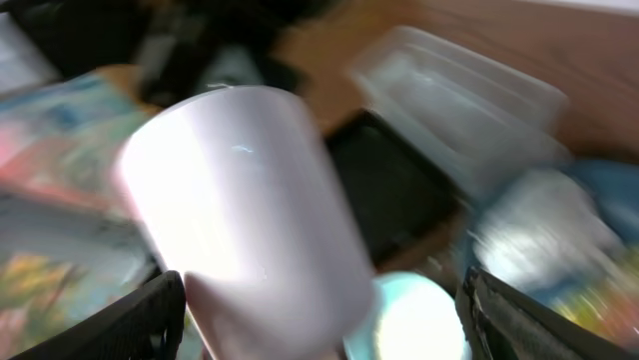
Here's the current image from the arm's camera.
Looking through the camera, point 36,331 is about 1067 mm away.
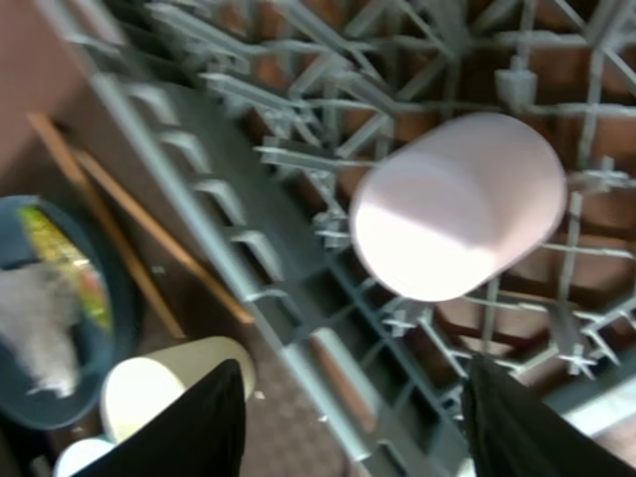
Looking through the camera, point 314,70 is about 284 mm away.
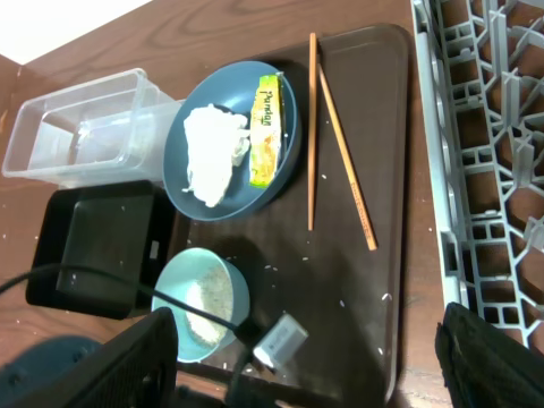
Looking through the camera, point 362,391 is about 327 mm away.
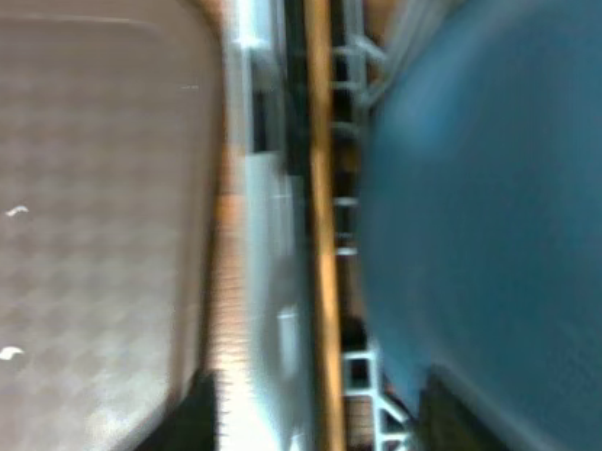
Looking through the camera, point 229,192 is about 221 mm away.
